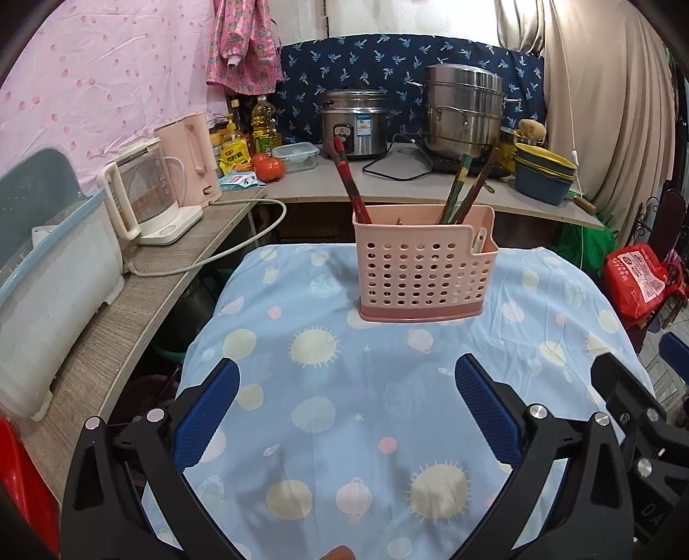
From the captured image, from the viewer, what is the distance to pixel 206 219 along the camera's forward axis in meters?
0.533

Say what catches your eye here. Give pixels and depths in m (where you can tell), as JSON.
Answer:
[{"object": "pink perforated utensil holder", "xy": [424, 265], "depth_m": 0.307}, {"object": "pale utensil", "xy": [478, 239]}]

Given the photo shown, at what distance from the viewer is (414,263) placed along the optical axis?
307 mm

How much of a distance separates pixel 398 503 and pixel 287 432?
139mm

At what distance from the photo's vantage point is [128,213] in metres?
0.398

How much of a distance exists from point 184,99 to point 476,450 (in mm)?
1236

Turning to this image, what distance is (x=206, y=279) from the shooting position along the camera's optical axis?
2.051ft

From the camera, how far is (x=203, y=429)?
0.071 m

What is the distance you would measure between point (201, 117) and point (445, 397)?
677 mm

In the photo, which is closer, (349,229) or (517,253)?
(517,253)

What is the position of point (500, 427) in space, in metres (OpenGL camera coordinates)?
(0.051, -0.049, -0.067)

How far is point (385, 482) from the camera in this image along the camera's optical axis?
0.659ft

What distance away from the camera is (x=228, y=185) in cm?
67.0

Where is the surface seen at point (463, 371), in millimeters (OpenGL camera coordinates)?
(51, -40, -102)

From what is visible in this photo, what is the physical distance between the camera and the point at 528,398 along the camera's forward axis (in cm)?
24.2

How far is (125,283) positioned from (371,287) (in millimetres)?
444

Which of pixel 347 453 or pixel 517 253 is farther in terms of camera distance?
pixel 517 253

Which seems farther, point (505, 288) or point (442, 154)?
point (442, 154)
